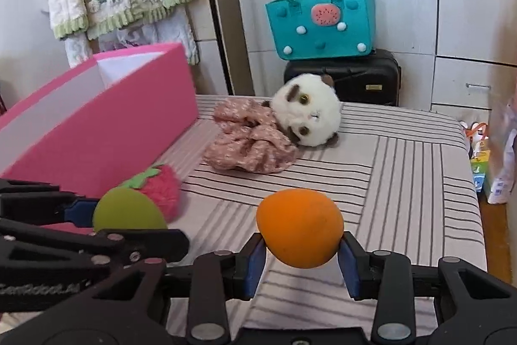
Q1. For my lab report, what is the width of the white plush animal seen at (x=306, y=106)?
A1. 7 cm

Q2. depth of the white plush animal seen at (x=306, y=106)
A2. 30 cm

